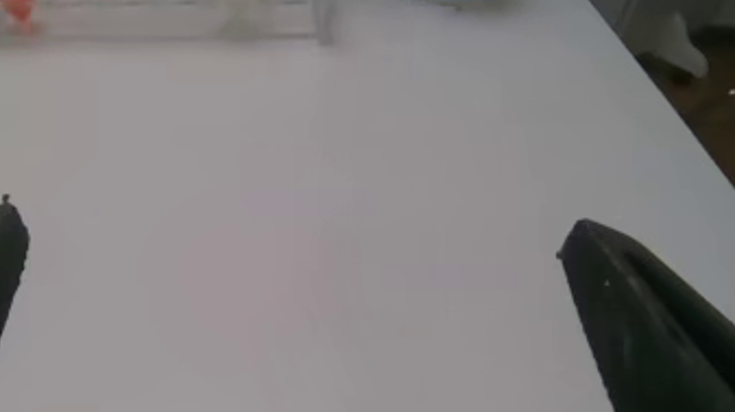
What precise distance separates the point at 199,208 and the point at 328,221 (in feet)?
0.214

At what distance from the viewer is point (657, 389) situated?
102mm

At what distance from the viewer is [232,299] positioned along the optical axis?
311 millimetres

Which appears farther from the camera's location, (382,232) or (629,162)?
(629,162)

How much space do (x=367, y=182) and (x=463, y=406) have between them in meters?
0.138

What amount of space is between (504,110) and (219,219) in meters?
0.193

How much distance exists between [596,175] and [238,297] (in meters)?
0.210

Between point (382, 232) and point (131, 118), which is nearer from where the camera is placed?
point (382, 232)

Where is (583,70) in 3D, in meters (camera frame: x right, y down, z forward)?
(0.133, -0.084, 0.491)

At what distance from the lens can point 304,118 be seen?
41.9 centimetres

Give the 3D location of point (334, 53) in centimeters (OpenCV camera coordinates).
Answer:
(-2.3, -9.9, 47.9)

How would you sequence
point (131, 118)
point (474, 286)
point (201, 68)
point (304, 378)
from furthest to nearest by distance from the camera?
point (201, 68)
point (131, 118)
point (474, 286)
point (304, 378)

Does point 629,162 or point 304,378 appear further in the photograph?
point 629,162

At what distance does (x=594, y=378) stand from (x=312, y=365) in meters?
0.115

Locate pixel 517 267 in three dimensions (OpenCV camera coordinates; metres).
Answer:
(0.068, 0.029, 0.349)

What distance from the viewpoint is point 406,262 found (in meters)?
0.342

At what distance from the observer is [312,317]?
0.310 metres

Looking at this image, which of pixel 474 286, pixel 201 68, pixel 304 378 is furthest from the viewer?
pixel 201 68

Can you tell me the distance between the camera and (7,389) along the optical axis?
26.0 centimetres

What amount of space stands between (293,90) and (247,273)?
0.155m

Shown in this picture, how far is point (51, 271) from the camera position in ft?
1.011

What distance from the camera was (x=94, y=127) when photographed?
0.390 meters

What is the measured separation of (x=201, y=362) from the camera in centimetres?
28.4
